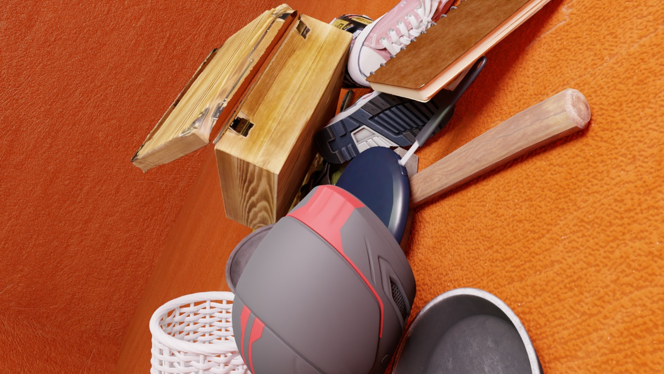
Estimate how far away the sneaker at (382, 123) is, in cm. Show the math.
Opposite edges: (315, 135), (448, 101)
True span across the line of sight ≈ 20.3 cm
Apparent span = √((448 − 315)² + (135 − 101)²) = 137 px
Focal length ≈ 480 px
Distance from the camera = focal length × true span / apparent span = 480 × 20.3 / 137 = 71.1 cm
